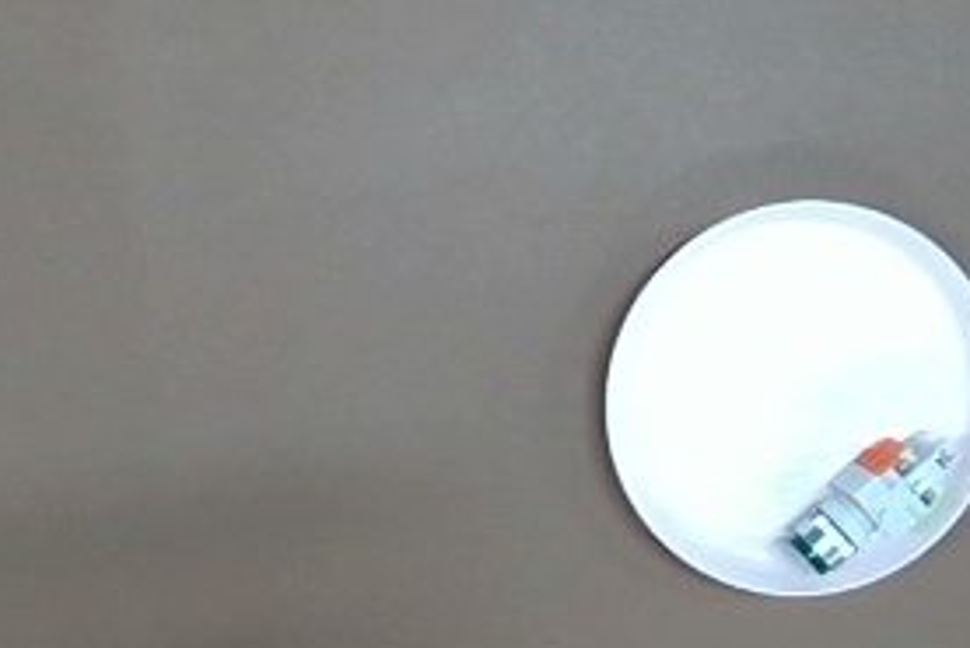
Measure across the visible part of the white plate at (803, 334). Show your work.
Physical size ≈ 18.2 cm
Edges: (805, 204), (805, 593)
Size in the image = 593 - 204 = 389 px
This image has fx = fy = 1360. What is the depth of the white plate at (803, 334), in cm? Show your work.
Depth = focal length × physical size / size in the image = 1360 × 18.2 / 389 = 63.6 cm
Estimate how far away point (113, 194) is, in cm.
63.5
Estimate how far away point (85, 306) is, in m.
0.642
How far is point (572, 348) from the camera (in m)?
0.642
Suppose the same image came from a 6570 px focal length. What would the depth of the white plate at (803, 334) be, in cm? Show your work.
Depth = focal length × physical size / size in the image = 6570 × 18.2 / 389 = 307.4 cm
